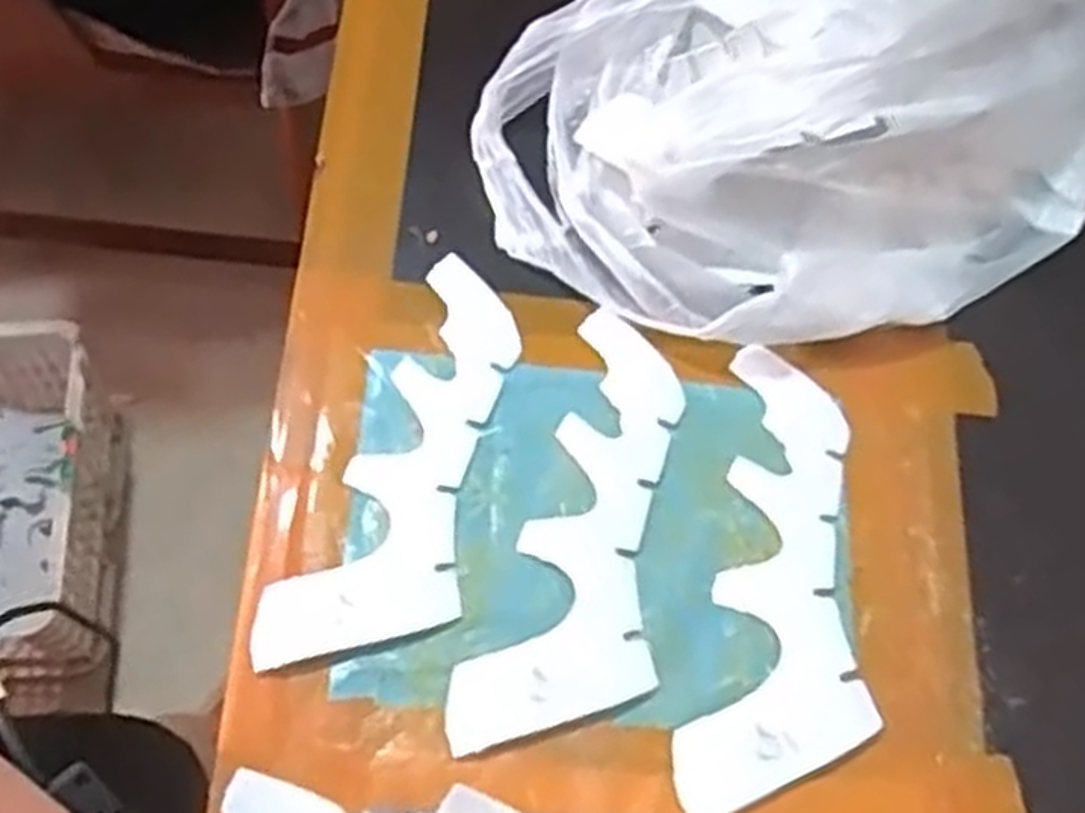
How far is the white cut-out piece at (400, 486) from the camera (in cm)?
55.4
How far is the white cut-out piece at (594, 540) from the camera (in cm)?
53.9
